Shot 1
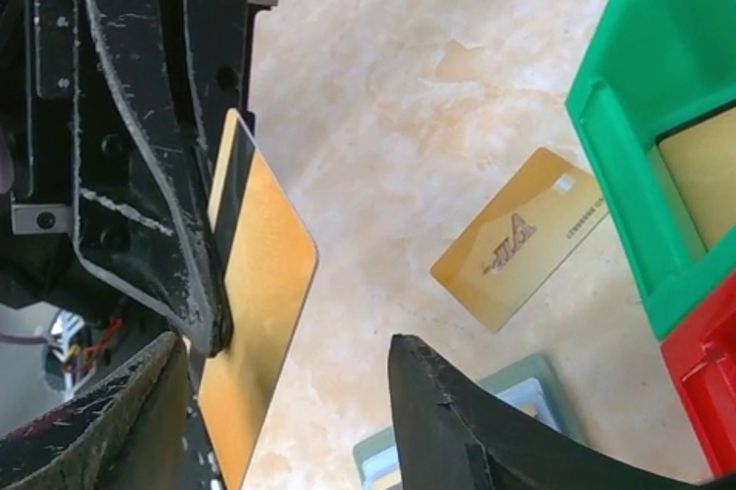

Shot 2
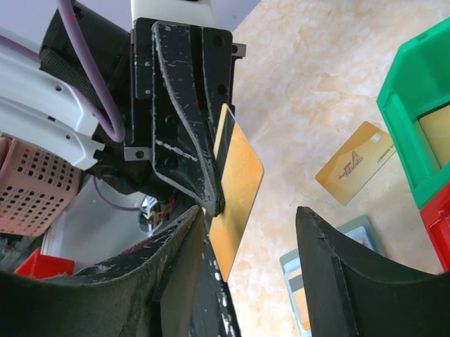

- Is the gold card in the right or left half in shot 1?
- Right
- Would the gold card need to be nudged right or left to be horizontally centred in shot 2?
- Left
